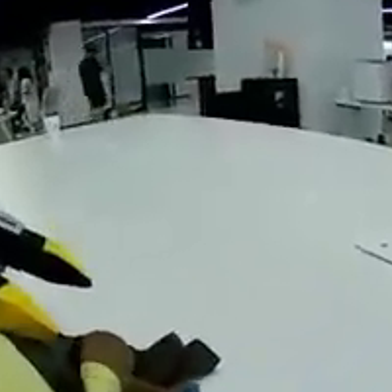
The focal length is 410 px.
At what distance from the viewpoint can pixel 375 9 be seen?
2667 mm

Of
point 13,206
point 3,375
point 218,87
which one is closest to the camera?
point 3,375

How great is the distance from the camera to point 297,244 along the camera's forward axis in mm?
468

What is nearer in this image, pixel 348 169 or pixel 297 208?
pixel 297 208

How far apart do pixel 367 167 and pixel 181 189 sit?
1.321ft

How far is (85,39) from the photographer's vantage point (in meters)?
5.52

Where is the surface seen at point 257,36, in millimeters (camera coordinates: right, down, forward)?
(419, -1129, 2716)

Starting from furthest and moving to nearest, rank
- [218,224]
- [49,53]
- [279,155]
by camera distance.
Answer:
[49,53] > [279,155] > [218,224]

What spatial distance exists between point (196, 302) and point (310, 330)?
10.5cm

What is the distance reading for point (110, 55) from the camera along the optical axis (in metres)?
5.63

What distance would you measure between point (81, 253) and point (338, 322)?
301 mm

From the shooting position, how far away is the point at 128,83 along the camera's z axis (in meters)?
5.75

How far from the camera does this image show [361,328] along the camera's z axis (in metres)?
0.31

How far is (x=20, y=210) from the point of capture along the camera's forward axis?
2.194 ft

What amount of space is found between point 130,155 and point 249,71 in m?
2.03

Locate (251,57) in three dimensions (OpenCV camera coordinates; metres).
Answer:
(0.385, -0.986, 2.790)

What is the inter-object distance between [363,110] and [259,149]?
1957 millimetres

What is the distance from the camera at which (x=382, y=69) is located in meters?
2.20

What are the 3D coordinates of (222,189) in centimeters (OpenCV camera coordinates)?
(4.4, -1.2, 69.1)

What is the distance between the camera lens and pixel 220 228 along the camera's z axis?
0.53 metres

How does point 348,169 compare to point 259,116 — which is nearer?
point 348,169

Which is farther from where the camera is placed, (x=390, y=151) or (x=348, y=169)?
(x=390, y=151)

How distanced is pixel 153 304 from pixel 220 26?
116.45 inches
